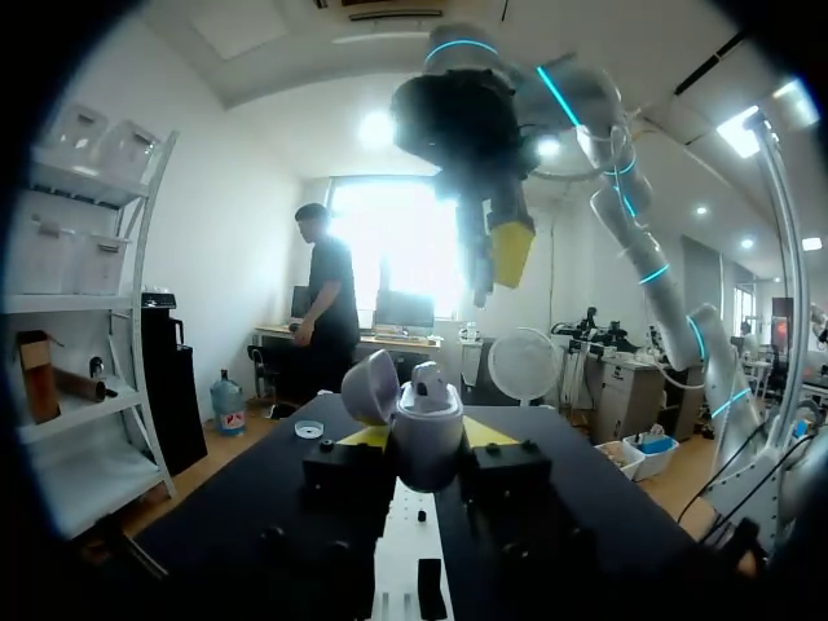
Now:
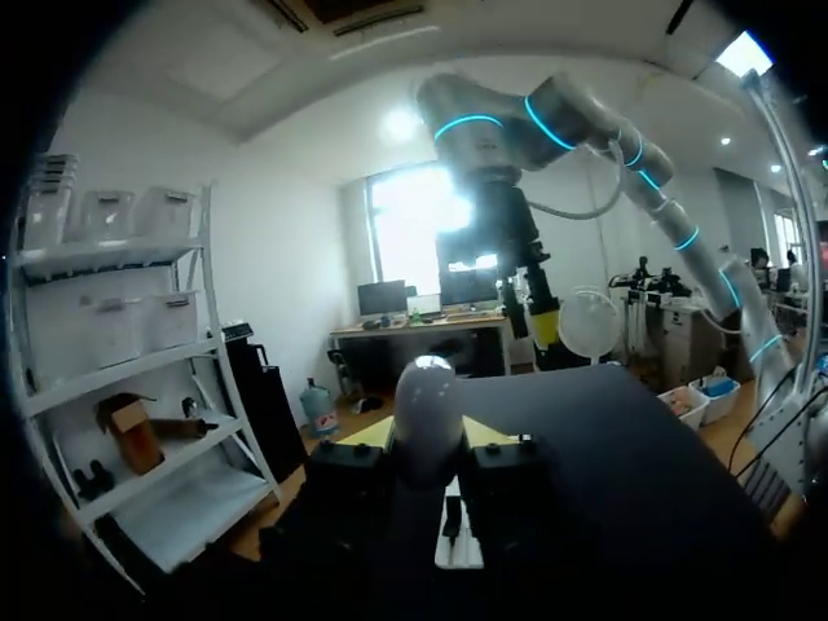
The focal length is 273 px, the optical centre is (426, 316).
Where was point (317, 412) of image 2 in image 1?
[225, 408]
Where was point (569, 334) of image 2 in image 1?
[501, 372]
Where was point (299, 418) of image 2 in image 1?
[205, 410]
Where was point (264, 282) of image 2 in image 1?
[201, 256]
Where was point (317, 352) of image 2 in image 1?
[238, 344]
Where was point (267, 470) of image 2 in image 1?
[160, 457]
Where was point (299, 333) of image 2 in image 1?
[224, 319]
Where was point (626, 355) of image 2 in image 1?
[558, 403]
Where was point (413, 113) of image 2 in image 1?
[395, 121]
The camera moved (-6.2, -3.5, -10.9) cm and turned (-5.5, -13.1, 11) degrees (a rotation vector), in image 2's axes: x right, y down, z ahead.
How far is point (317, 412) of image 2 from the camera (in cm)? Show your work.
Match in image 1: (225, 408)
Lens distortion: too large to triangulate
Estimated depth ≈ 185.7 cm
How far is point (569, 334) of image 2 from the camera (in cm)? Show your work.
Match in image 1: (501, 372)
Lens distortion: too large to triangulate
Estimated depth ≈ 120.9 cm
